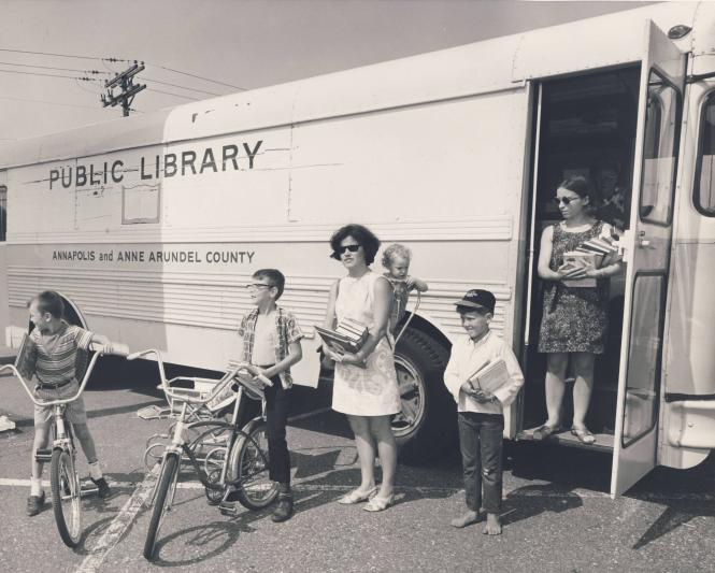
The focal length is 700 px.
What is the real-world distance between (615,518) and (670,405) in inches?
27.2

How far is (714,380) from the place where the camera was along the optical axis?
3793mm

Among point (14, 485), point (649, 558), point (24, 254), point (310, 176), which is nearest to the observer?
point (649, 558)

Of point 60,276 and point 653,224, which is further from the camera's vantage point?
point 60,276

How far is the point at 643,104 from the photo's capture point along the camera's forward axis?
3365mm

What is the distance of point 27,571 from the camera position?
3248mm

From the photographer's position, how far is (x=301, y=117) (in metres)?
5.18

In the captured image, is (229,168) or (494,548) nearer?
(494,548)

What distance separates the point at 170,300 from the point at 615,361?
12.2 ft

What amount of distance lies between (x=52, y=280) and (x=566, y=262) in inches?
216

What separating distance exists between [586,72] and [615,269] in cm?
112

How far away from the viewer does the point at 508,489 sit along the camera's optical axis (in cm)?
430

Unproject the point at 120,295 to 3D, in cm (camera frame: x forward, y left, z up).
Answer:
(665, 225, -8)

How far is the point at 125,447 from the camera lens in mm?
5160

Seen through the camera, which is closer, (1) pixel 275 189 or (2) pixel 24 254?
(1) pixel 275 189

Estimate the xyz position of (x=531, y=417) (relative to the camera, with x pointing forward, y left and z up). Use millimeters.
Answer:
(4812, -1197, -902)

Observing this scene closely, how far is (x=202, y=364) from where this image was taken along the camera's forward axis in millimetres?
5875

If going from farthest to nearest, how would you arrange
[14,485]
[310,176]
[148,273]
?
[148,273]
[310,176]
[14,485]

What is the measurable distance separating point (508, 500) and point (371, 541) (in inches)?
39.1

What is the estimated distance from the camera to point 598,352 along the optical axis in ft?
13.6

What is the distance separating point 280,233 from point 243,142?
83cm

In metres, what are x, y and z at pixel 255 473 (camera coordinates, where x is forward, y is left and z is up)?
(3.89, 0.57, -1.04)

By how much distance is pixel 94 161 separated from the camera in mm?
6809
